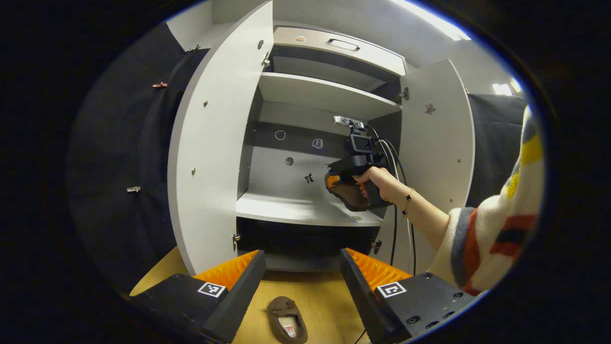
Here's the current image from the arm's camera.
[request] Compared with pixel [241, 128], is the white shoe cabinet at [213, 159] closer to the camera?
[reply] Yes.
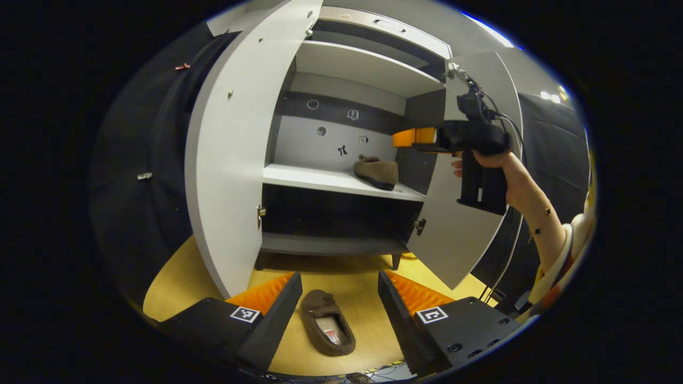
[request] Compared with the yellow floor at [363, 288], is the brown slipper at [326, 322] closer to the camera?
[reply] Yes.
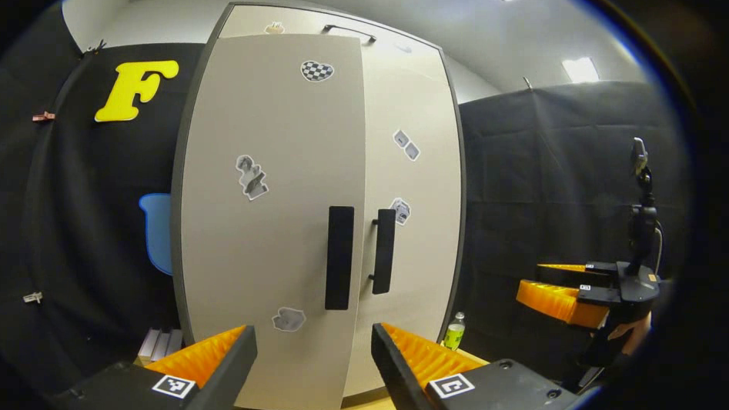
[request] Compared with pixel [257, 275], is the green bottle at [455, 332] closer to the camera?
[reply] No.
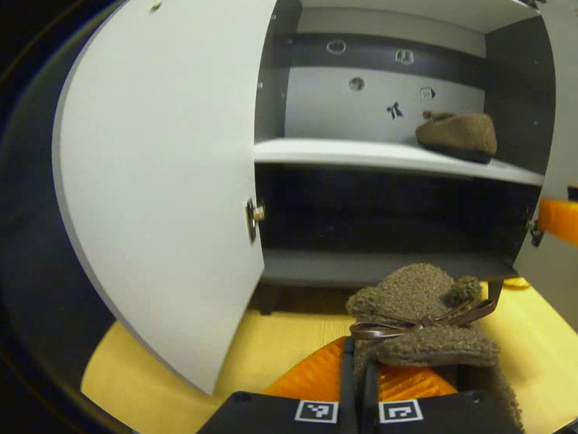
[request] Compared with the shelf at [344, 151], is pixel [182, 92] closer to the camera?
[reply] Yes.
